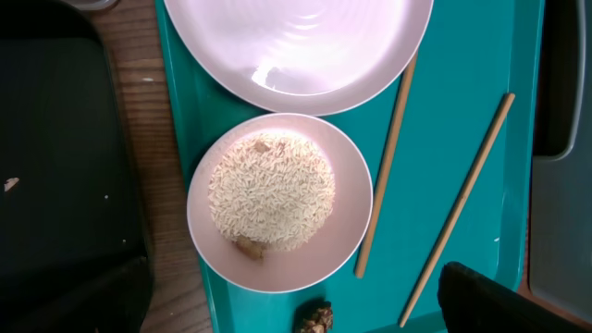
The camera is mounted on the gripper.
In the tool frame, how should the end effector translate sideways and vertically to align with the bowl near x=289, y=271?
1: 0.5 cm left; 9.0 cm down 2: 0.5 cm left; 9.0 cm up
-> 1
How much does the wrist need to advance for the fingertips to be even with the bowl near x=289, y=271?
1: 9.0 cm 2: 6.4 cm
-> 1
